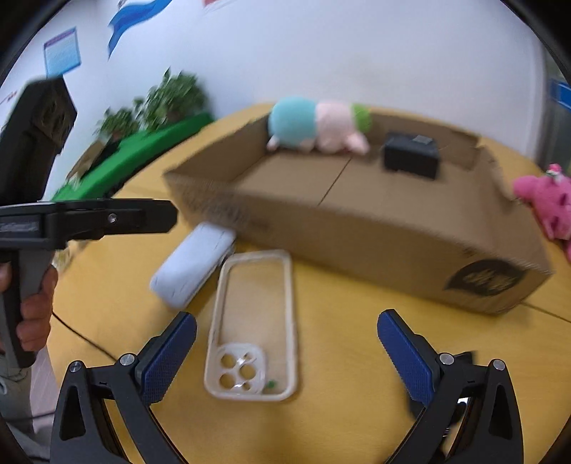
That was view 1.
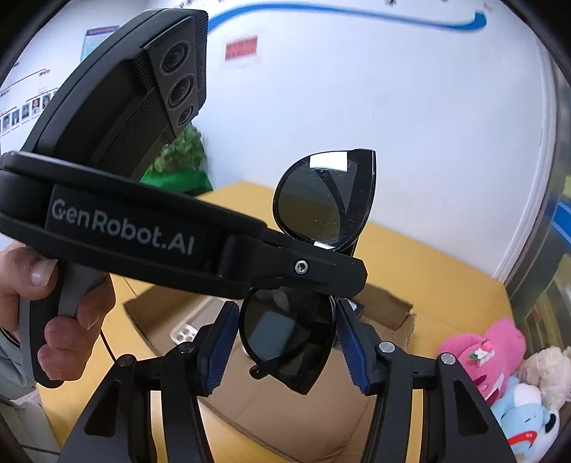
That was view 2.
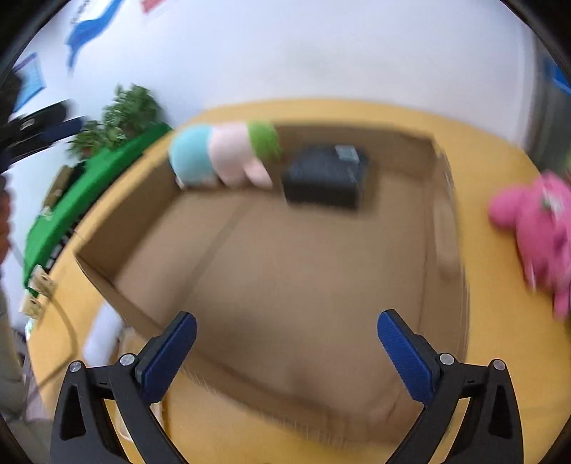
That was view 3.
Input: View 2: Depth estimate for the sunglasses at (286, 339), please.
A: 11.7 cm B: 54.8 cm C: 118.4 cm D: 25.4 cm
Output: A
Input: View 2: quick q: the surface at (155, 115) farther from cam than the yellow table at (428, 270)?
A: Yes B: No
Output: B
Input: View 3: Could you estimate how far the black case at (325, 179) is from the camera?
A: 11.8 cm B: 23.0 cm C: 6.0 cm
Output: B
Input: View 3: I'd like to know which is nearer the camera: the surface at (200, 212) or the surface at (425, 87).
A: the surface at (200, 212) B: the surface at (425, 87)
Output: A
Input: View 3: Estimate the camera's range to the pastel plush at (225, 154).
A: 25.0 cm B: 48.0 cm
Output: A
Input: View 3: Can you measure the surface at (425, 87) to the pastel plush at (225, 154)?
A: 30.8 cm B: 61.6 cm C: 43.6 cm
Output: B
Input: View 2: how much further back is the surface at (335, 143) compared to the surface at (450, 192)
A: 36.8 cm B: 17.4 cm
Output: B
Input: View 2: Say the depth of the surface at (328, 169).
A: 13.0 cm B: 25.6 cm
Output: A
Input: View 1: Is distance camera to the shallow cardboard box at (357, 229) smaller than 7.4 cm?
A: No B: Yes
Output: A
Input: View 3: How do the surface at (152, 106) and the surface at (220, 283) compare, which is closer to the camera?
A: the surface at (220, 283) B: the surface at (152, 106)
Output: A
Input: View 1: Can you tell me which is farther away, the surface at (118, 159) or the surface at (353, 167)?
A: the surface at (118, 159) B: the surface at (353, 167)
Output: A
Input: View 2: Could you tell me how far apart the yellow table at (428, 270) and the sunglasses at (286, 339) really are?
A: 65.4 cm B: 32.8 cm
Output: A
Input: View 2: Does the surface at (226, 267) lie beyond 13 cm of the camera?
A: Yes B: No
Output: B
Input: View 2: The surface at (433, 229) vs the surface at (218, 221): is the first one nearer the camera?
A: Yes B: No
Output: B
